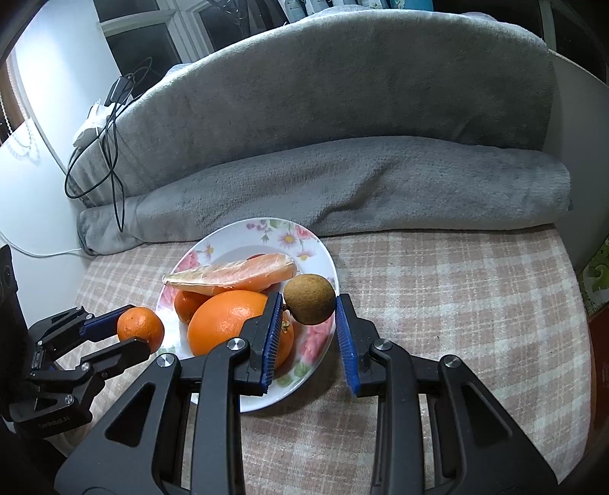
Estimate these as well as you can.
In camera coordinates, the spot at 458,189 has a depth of 0.168 m.
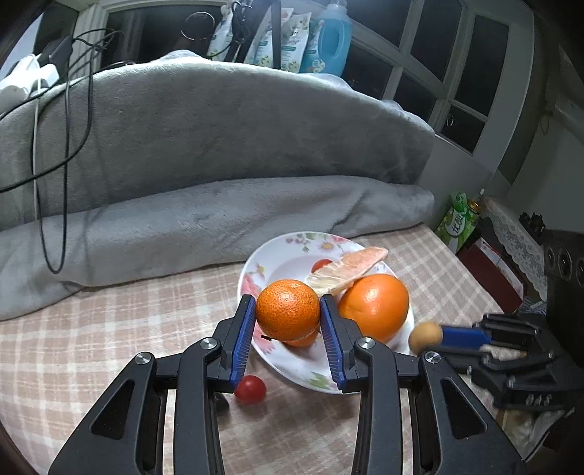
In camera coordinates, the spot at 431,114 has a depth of 1.372 m.
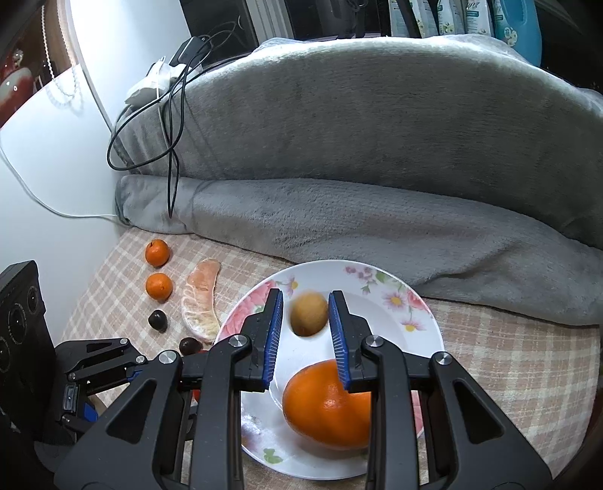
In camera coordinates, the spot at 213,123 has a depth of 0.218 m.
